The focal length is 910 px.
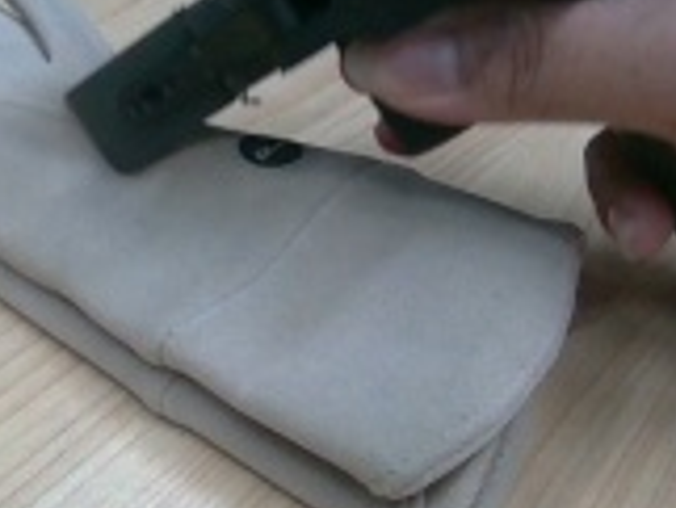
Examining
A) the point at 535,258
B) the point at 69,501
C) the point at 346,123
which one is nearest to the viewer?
the point at 69,501

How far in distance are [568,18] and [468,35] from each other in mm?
16

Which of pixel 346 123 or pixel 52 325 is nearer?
pixel 52 325

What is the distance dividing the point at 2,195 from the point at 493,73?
0.373 feet

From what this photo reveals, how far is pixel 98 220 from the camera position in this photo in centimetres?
19.8

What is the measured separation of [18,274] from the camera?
207mm

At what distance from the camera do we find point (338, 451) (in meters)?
0.16

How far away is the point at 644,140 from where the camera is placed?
0.19 m

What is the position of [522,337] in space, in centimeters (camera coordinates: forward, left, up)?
(17.2, -3.2, -1.5)

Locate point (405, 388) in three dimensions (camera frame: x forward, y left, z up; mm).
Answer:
(165, -11, -23)

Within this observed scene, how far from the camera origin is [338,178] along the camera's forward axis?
19.9 cm

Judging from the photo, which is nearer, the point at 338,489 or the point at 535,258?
the point at 338,489

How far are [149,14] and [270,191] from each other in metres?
0.20

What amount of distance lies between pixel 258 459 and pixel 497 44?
8.6 centimetres

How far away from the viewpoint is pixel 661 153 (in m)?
0.19

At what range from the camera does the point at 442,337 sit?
0.565ft

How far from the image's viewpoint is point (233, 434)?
6.92 inches

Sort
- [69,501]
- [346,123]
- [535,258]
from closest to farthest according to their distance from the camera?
[69,501] < [535,258] < [346,123]

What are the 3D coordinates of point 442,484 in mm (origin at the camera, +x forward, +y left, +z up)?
(166, -17, -40)

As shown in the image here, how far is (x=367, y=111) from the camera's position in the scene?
30.0 cm

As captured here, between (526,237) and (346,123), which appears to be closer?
(526,237)

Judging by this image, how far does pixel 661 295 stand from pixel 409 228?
7.2 cm
